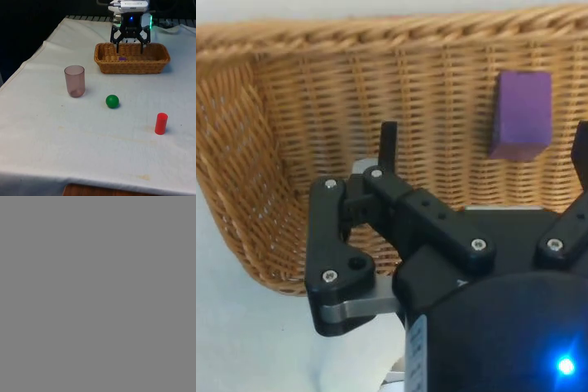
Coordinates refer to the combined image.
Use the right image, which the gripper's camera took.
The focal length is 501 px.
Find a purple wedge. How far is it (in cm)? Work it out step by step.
Position in the image: (522, 113)
Edge pixels: (494, 112), (551, 119)
Size in the image = sqrt((551 - 494)^2 + (119 - 112)^2) = 57 px
Physical size: about 3.2 cm
Depth = focal length * physical size / size in the image = 501 * 3.2 / 57 = 28.1 cm
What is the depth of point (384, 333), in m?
0.464
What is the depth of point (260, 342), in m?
0.485
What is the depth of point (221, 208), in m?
0.295
